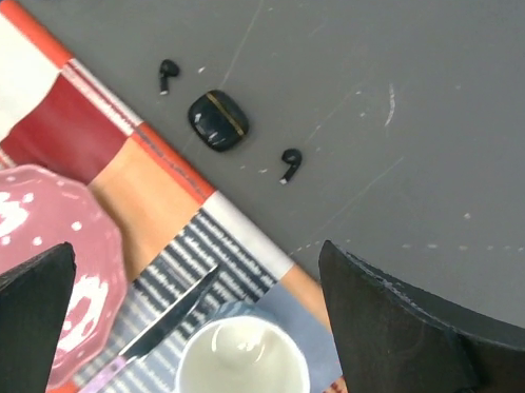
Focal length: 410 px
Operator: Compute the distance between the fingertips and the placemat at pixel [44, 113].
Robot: Looks like 0.301m.
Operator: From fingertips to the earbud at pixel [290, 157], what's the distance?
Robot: It's 0.245m.
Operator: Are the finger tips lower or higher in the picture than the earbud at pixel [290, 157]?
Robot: In the picture, the finger tips appear lower than the earbud at pixel [290, 157].
